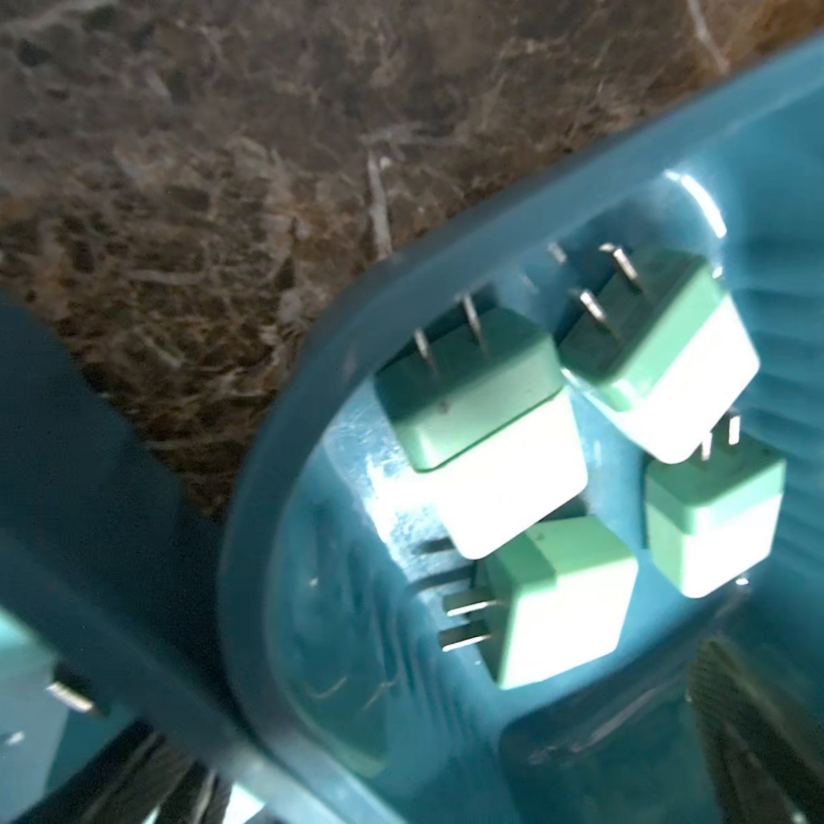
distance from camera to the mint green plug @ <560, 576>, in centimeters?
13.5 centimetres
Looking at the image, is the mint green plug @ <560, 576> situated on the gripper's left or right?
right
